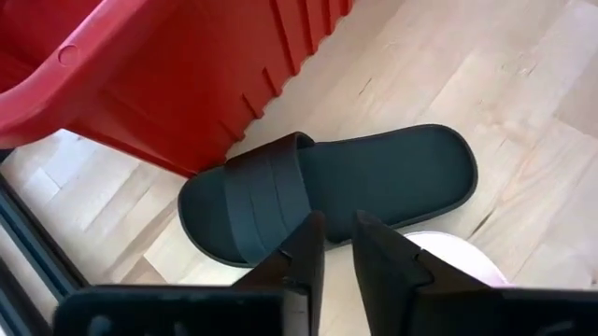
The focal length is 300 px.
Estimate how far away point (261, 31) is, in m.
0.235
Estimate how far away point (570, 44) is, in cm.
29.6
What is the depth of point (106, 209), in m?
0.332
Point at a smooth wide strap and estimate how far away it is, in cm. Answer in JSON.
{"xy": [268, 208], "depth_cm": 23.1}
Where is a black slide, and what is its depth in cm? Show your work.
Position in the image: (399, 174)
Endpoints: (182, 223), (469, 149)
Span in pixels = √((469 - 182)² + (223 - 149)²) = 296 px
True span ≈ 26.0 cm
Distance = focal length × true span / span in pixels = 300 × 26.0 / 296 = 26.4 cm
